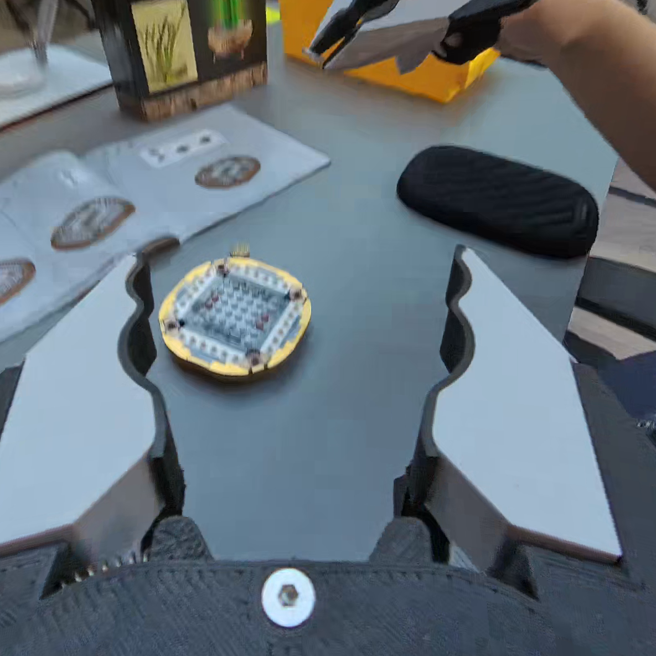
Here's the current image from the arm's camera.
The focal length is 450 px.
Prompt: Which one is less deep in the scene, the grey table seen at (346, 445) or the open instruction booklet seen at (70, 233)?
Response: the grey table

Prompt: Assess if point (593, 528) is at a larger distance from the camera than the yellow bin seen at (433, 78). Write 1 for yes and 0 for no.
Response: 0

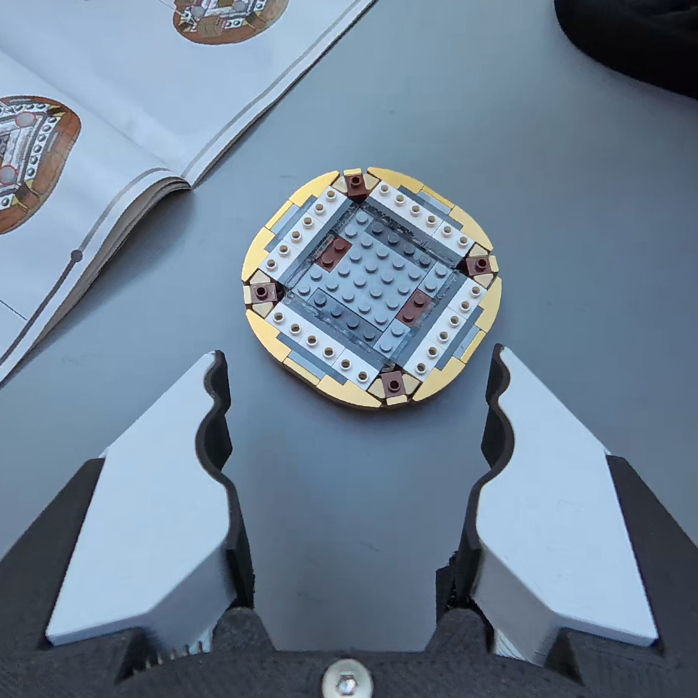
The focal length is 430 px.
Prompt: Which one is less deep in the scene, point (119, 523) or the booklet seen at (42, 123)?
Response: point (119, 523)

Prompt: Assess if point (554, 446) is at a larger distance from the camera than point (406, 308). Write 1 for yes and 0 for no.
Response: 0

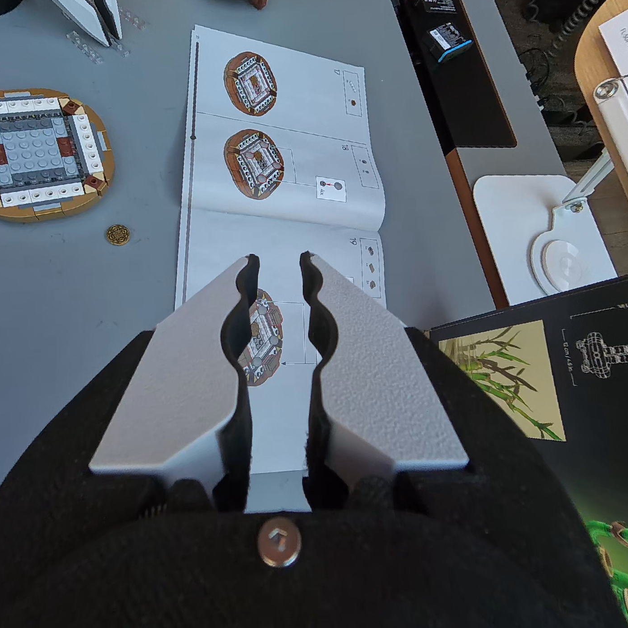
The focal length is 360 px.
Prompt: Which one is less deep in the scene, point (463, 164) or the black set box seen at (601, 419)?
Response: the black set box seen at (601, 419)

Prompt: Assess if point (35, 56) is at a larger distance from the camera than point (304, 4). Write 1 for yes and 0 for no.
Response: 0

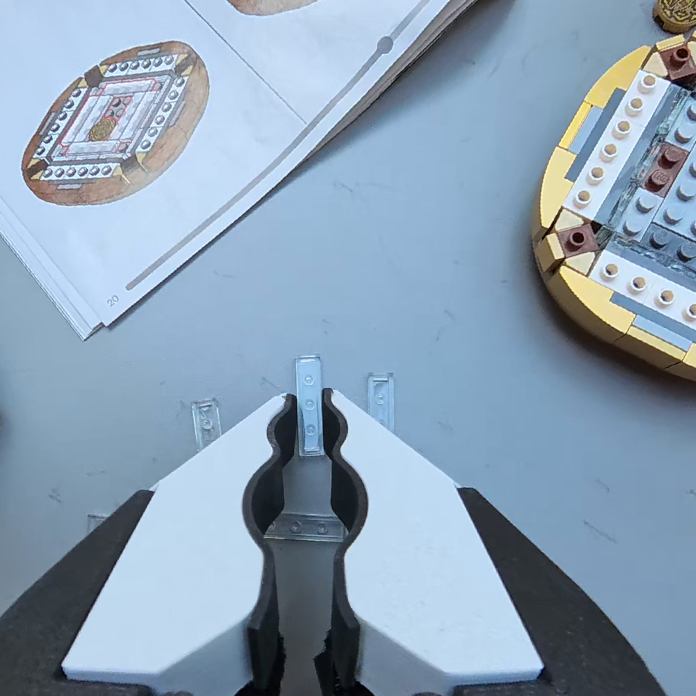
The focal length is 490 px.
Prompt: Which one is less deep in the scene, point (219, 463) or point (587, 60)?
Response: point (219, 463)

Prompt: Assess if the gold round tile seen at (682, 6) is at a larger distance from the camera than point (544, 396). Write 1 for yes and 0 for no.
Response: 1

